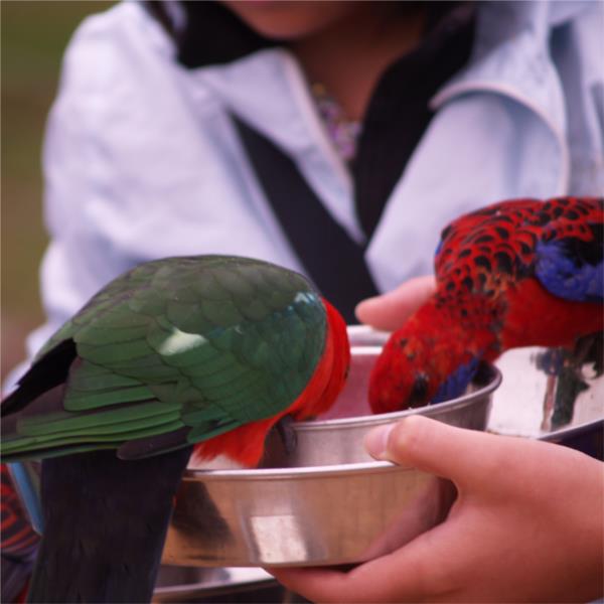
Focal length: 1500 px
Prompt: I'd like the distance from the camera to the beaded necklace seen at (336, 123). (in centimeters) Leave out the unit.
Response: 115.5

